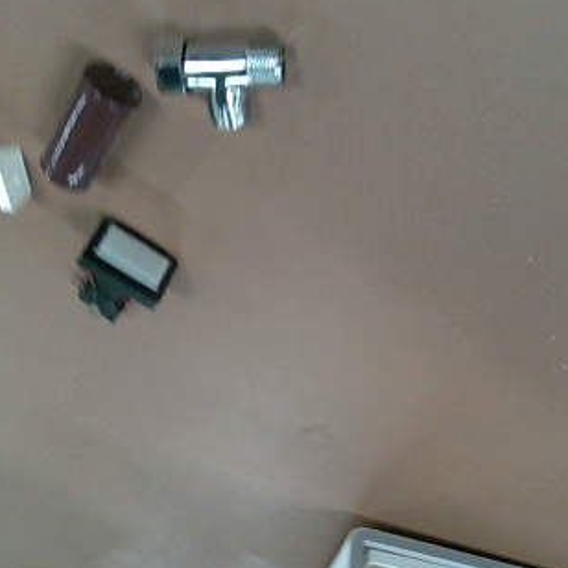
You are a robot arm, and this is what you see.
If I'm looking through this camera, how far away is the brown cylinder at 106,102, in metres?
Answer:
0.332
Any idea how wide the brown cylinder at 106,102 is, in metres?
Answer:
0.025
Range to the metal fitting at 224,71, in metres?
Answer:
0.320
